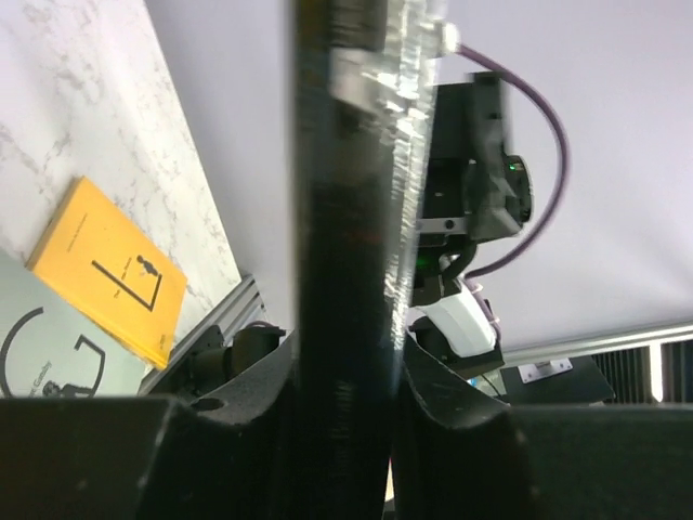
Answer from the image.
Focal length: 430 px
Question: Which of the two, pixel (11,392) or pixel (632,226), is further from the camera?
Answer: pixel (632,226)

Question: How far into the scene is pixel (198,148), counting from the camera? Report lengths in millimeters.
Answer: 800

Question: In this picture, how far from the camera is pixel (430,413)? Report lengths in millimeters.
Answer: 63

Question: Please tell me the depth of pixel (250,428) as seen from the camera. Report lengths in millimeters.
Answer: 54

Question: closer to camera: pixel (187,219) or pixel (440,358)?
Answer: pixel (440,358)

